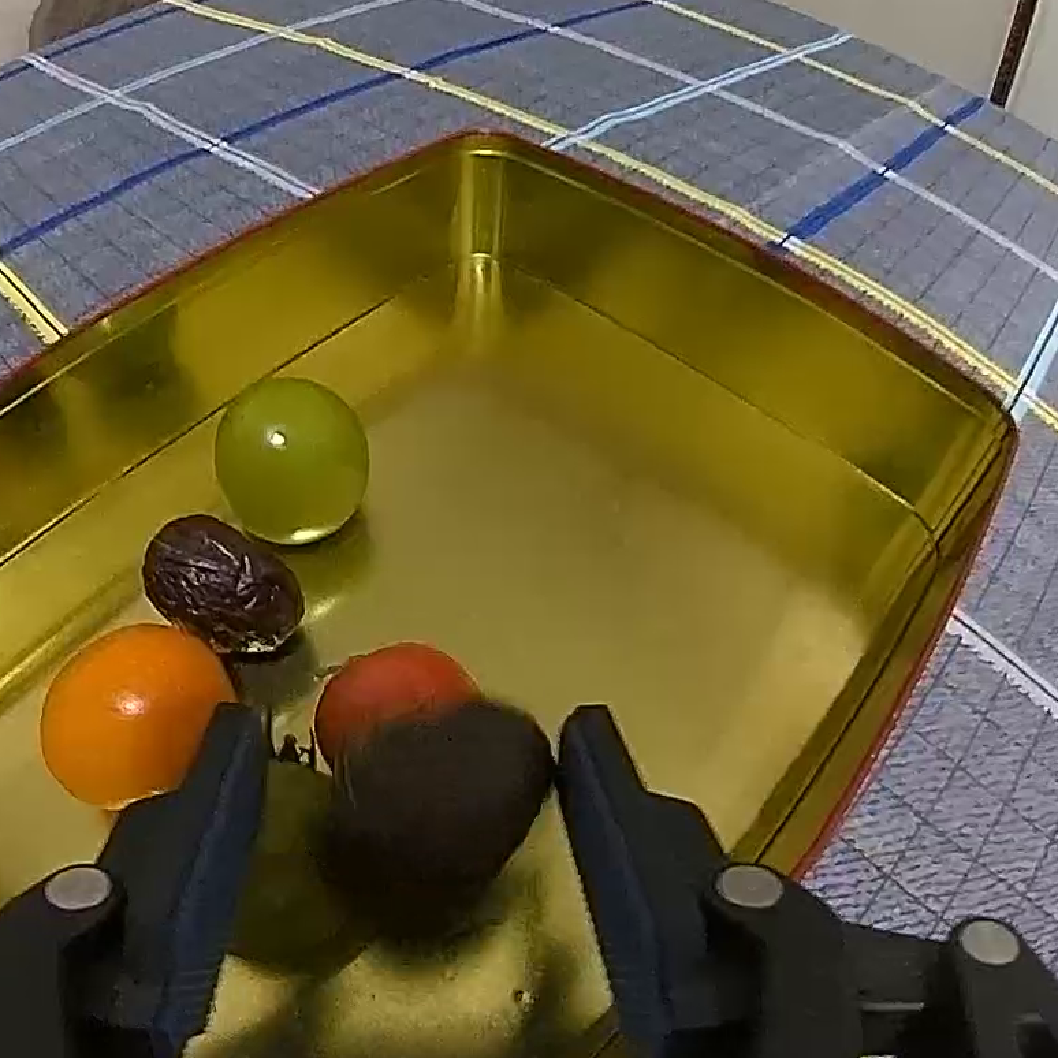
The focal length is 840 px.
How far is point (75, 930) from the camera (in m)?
0.07
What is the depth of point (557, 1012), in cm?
13.3
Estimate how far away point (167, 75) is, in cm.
38.9
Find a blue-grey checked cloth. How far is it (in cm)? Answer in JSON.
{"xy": [1047, 766], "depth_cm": 15.3}
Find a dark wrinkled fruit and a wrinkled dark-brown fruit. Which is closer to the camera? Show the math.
Dark wrinkled fruit: at (432, 803), depth ≈ 10.5 cm
Wrinkled dark-brown fruit: at (212, 580), depth ≈ 15.7 cm
Depths: 10.5 < 15.7
Answer: dark wrinkled fruit
